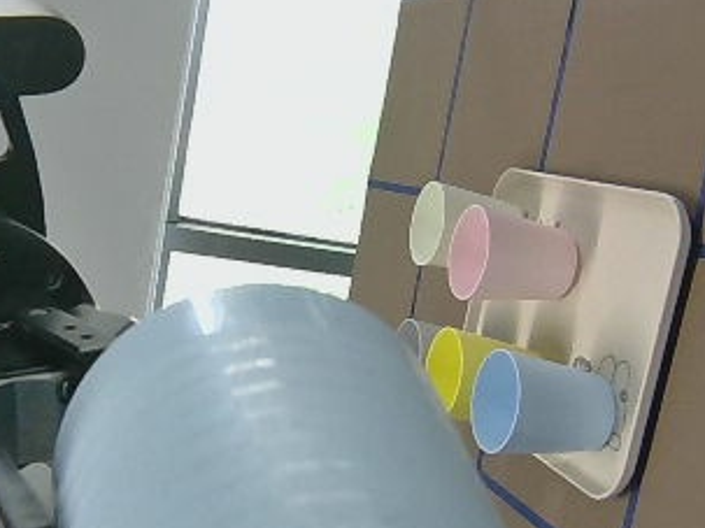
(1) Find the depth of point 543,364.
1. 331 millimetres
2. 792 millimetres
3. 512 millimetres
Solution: 2
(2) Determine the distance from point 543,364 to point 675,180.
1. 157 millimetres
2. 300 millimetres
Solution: 1
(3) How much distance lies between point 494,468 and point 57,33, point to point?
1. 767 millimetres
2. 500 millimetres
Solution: 1
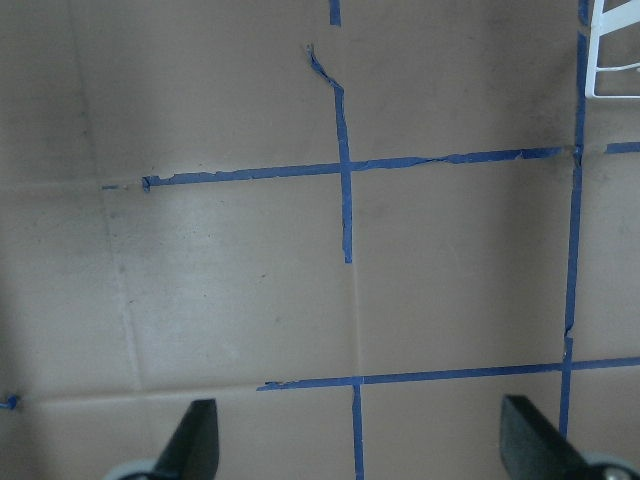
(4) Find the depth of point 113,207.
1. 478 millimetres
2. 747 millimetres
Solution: 1
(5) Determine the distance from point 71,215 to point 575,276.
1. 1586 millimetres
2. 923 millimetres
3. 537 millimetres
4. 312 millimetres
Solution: 3
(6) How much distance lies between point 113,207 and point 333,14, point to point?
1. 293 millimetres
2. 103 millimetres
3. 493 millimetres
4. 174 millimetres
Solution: 1
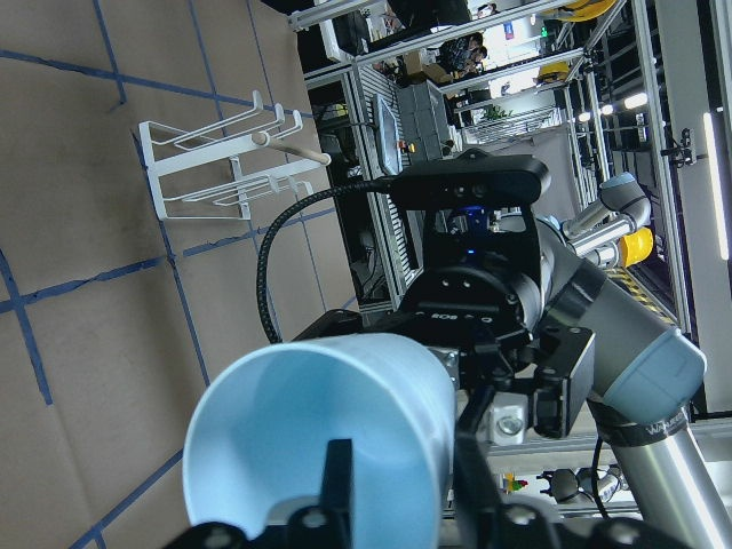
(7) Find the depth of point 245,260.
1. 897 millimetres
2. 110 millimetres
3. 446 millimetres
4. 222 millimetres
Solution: 1
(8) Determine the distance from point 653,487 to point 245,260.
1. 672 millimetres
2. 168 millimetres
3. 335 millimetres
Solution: 1
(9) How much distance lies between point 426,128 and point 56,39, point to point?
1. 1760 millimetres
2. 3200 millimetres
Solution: 1
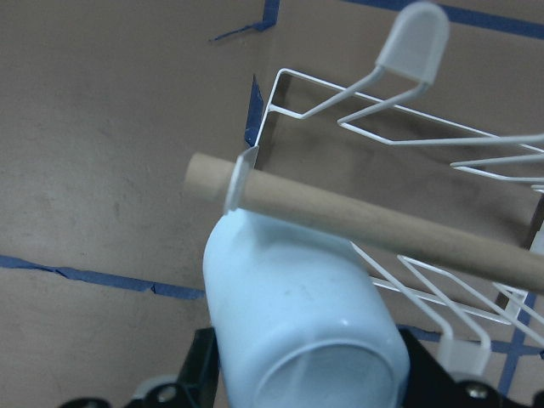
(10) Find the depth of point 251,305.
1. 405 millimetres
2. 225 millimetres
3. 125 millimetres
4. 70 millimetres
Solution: 3
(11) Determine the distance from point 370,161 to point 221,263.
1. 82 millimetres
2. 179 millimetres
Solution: 2
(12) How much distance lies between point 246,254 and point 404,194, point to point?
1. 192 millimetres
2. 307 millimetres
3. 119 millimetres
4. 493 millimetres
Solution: 1
